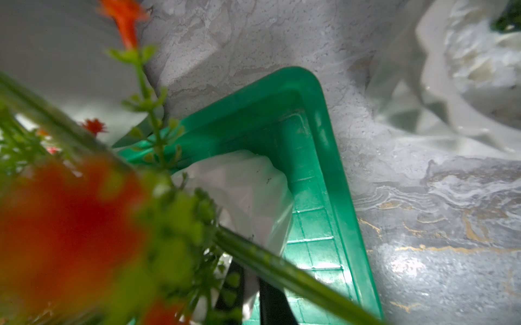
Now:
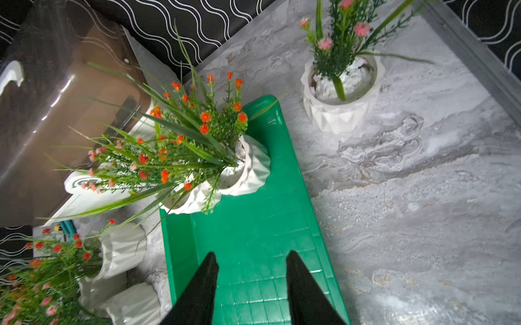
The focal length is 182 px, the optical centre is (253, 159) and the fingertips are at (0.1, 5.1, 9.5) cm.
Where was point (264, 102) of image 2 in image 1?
[281, 89]
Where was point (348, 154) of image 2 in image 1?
[446, 190]
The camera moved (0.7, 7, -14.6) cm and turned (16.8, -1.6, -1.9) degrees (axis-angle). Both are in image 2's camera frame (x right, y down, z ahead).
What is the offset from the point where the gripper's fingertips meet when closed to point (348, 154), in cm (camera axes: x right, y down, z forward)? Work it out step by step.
Match in image 1: (446, 190)
Lens distortion: small
Corrected for the turn = (446, 190) rotated by (-16.8, 1.6, 1.9) degrees = (477, 260)
Disparity in x = 477 − 348 = 129 px
Pixels from centre = 477 − 253 = 224 px
Depth = (focal length × move right − pixels from centre × move ahead) / disparity = (182 × 0.7 − 224 × (-14.6)) / 129 = (127.4 − (-3270.4)) / 129 = 3397.8 / 129 = 26.3 cm
Right of the camera = (x − centre x) × depth / focal length = (348 − 253) × 26.3 / 182 = 13.7 cm
Down from the camera = (y − centre y) × depth / focal length = (154 − 159) × 26.3 / 182 = -0.7 cm
From the fingertips = (right, down, depth) − fingertips = (13.7, -0.7, 26.3) − (0.1, 5.1, 9.5) = (13.6, -5.8, 16.8) cm
Between the fingers? no
